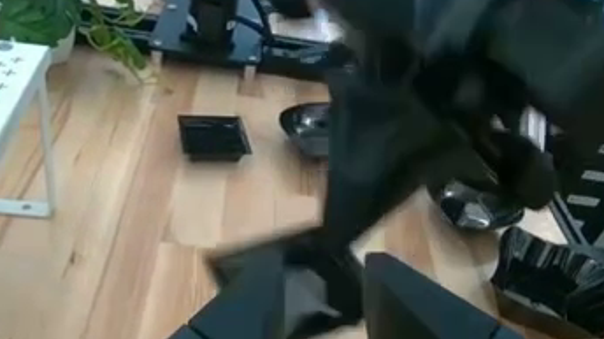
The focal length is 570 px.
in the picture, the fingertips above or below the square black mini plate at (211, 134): below
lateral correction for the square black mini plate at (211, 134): left
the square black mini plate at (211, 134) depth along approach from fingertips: 41.9 cm
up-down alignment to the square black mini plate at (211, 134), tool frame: down: 8.3 cm
